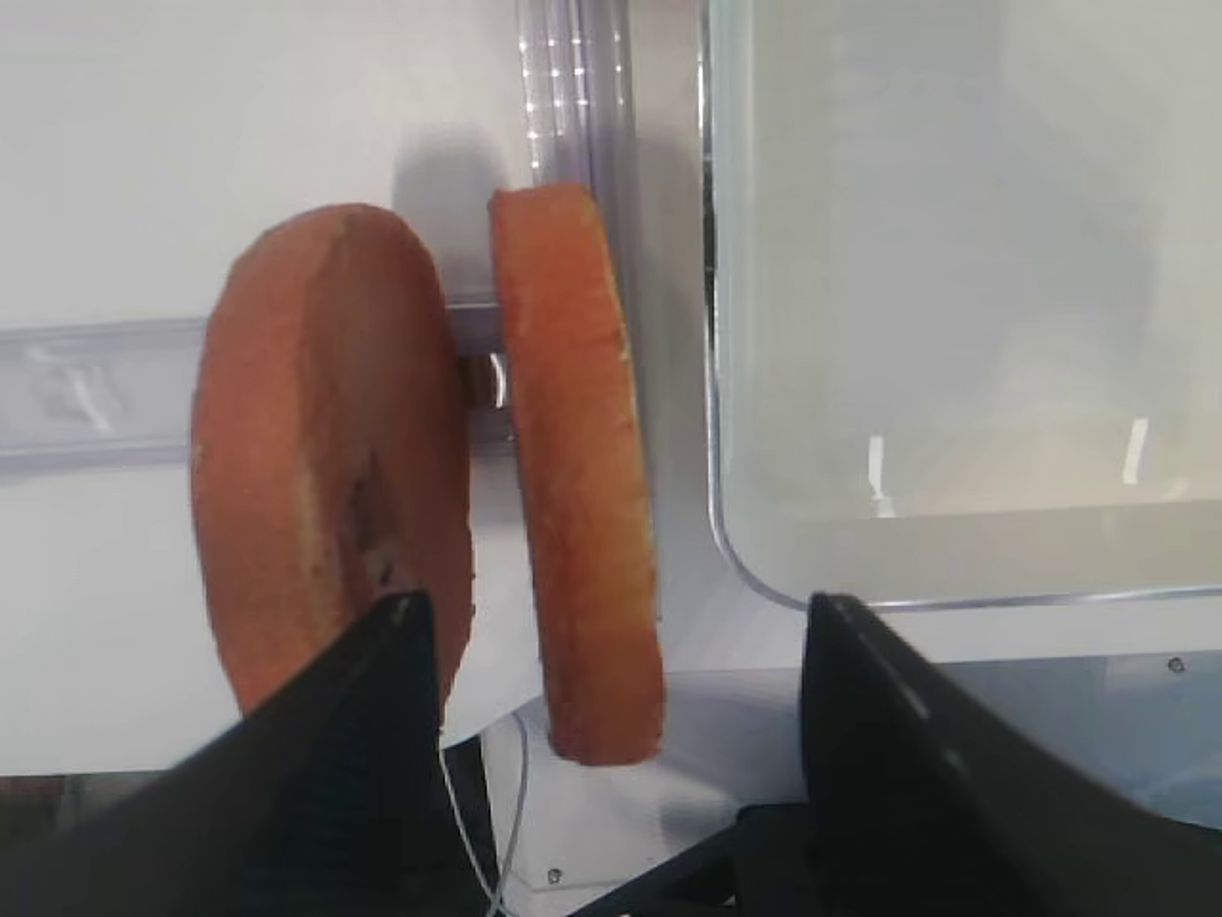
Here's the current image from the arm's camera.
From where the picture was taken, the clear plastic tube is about 22.0 cm away.
